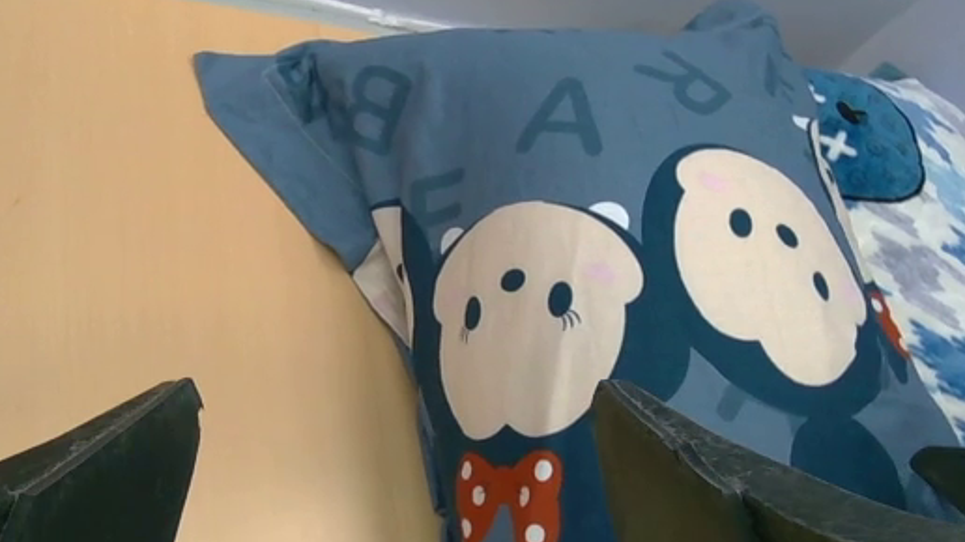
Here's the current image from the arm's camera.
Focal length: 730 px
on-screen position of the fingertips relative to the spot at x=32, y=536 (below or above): Above.
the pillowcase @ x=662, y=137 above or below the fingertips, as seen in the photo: Above.
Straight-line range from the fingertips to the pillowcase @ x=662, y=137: 329 mm.
